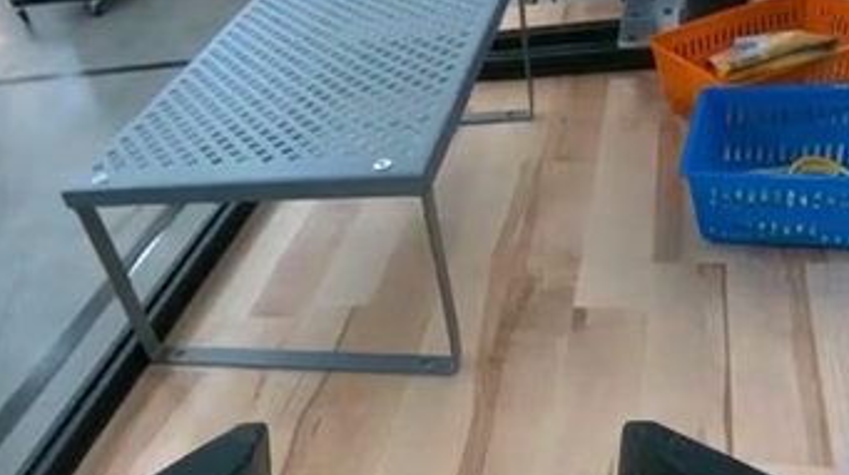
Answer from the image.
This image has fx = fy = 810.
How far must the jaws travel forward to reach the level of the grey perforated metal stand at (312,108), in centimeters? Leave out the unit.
38.3
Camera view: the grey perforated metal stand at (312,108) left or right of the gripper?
left
